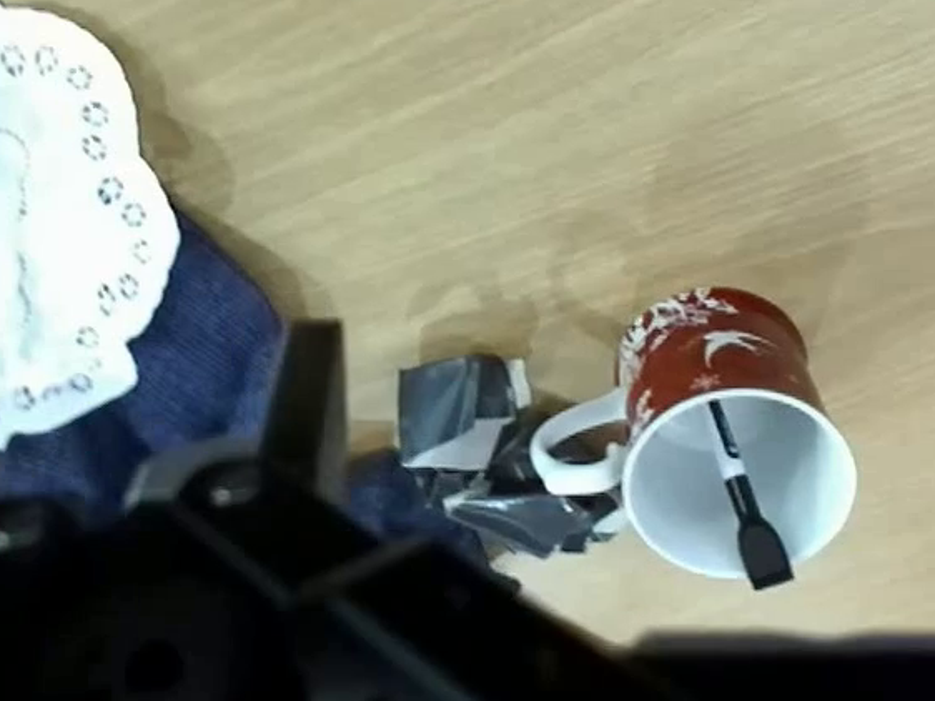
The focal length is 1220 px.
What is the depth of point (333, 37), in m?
0.53
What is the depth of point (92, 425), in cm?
59.4
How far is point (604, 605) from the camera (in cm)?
63.8
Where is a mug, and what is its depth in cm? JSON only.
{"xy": [716, 352], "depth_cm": 51.0}
